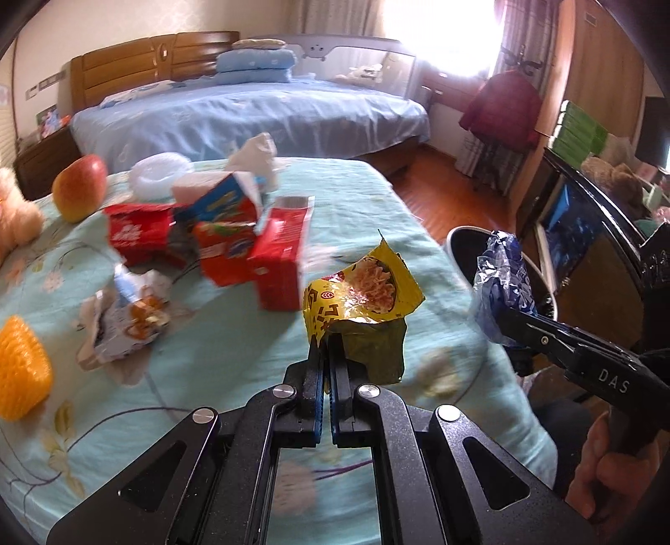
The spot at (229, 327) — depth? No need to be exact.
167 millimetres
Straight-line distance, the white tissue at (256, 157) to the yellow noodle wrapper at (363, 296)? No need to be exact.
216 millimetres
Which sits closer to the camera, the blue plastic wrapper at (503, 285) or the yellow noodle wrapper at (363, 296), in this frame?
The yellow noodle wrapper
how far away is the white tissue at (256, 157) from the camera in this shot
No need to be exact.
253 millimetres
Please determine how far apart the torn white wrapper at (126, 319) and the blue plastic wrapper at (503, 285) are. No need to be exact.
243 millimetres
